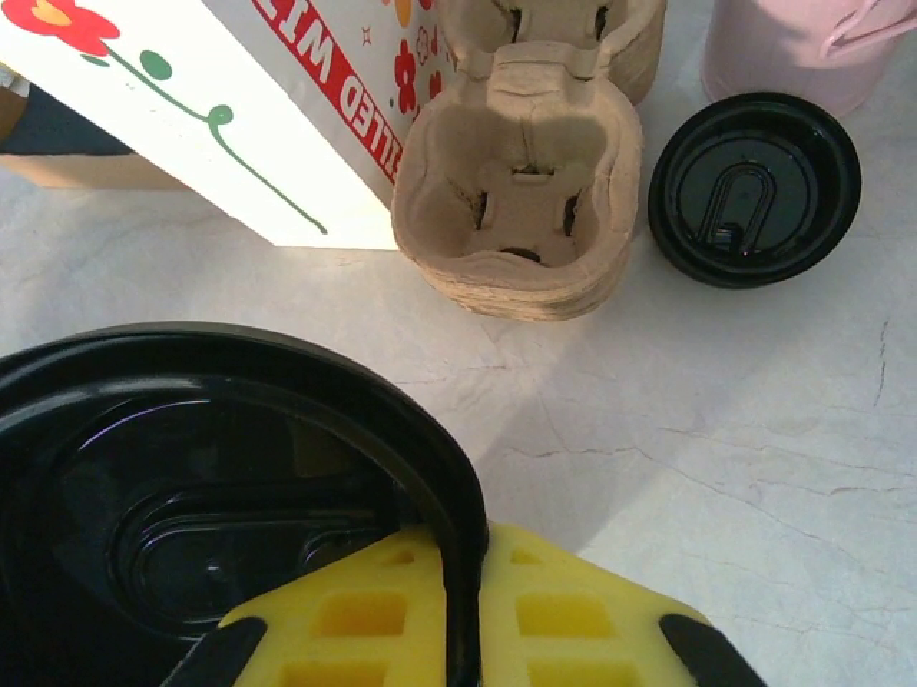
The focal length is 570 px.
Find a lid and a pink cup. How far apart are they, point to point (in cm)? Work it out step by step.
Lid: pixel (755, 185), depth ≈ 27.6 cm
Pink cup: pixel (820, 50), depth ≈ 24.7 cm
Gap across the image ≈ 5.3 cm
Depth gap = 27.6 − 24.7 = 2.9 cm
Distance = √(gap across the image² + depth gap²) = √(5.3² + 2.9²) = 6.0 cm
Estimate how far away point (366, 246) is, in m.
0.36
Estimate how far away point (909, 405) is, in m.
0.26
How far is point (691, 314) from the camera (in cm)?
30.1
